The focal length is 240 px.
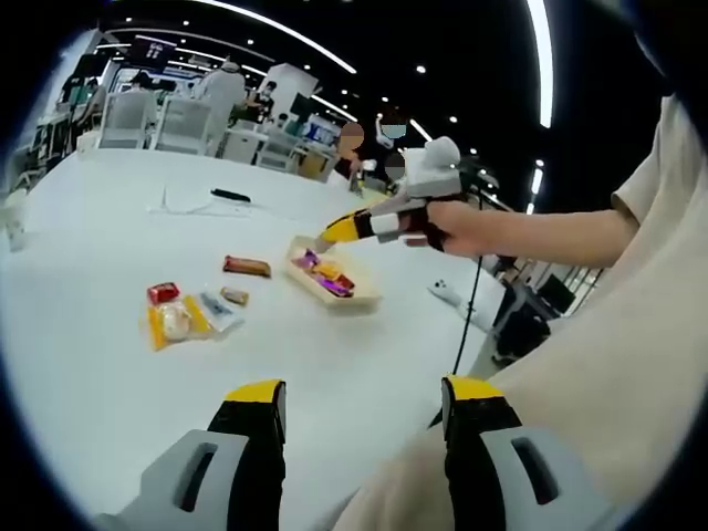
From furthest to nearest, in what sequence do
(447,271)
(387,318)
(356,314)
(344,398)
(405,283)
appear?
(447,271)
(405,283)
(387,318)
(356,314)
(344,398)

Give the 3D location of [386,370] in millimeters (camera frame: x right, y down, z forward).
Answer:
(40, 145, 325)

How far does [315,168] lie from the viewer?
4259 millimetres

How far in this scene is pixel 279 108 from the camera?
397.2 centimetres

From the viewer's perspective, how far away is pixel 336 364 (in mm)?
292

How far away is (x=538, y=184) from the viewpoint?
10.840 ft

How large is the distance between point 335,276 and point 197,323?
0.920ft

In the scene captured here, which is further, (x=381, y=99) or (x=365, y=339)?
(x=381, y=99)

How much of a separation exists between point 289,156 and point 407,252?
2.709m

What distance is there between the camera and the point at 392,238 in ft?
0.959

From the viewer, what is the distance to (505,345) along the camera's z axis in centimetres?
230.4

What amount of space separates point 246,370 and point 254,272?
0.182 m

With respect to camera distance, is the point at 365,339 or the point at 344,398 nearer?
the point at 344,398

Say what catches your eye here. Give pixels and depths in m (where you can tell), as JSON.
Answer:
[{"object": "brown bar", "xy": [246, 266], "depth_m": 0.347}, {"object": "red packet", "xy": [162, 292], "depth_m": 0.211}, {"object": "white controller", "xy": [451, 297], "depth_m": 0.667}, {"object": "shallow cream tray", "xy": [352, 294], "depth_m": 0.381}, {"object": "table", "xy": [100, 210]}, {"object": "yellow packet", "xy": [166, 322], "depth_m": 0.183}]

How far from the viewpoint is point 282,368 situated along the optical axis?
9.67 inches

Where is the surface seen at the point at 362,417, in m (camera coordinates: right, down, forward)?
(0.003, 0.171, 0.237)

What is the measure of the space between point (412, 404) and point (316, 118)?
19.010 ft

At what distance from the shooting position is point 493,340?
102.64 inches
